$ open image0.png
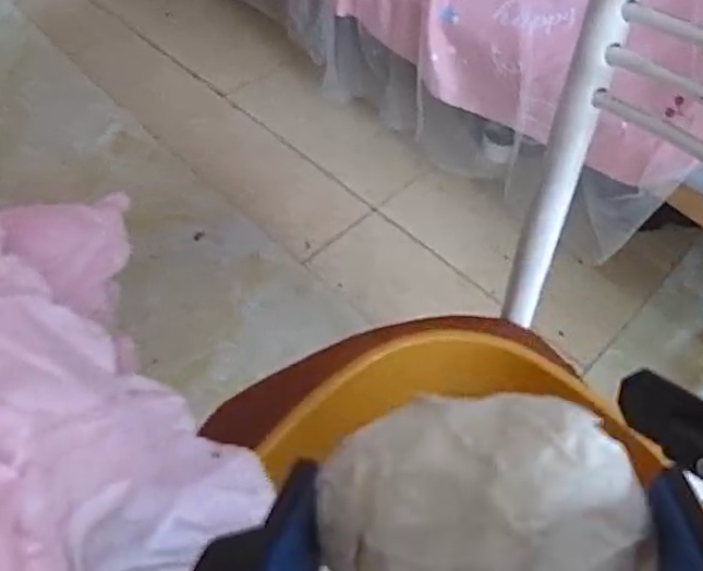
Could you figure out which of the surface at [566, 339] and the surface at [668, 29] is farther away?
The surface at [566, 339].
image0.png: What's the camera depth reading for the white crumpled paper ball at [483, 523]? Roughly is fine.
3 in.
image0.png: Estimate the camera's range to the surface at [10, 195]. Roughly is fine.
53 in.
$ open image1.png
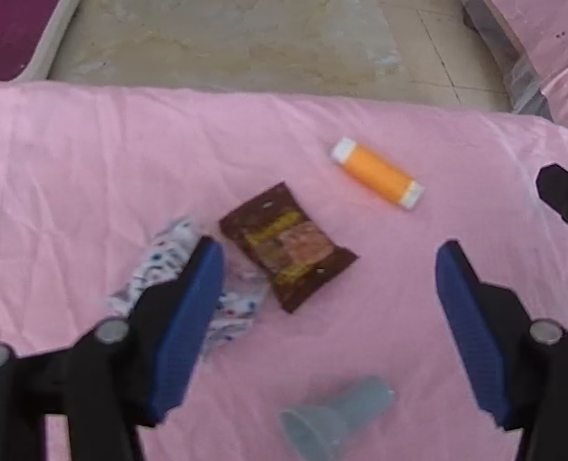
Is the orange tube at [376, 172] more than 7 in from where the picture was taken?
Yep.
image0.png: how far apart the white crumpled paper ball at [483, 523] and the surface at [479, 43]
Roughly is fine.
43 in.
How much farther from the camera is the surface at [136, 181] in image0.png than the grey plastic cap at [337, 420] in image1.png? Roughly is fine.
46 in.
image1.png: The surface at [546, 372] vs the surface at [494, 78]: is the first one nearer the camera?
Yep.
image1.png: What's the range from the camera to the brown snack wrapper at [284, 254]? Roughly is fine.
8 in.
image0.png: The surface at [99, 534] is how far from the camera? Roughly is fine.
7 in.
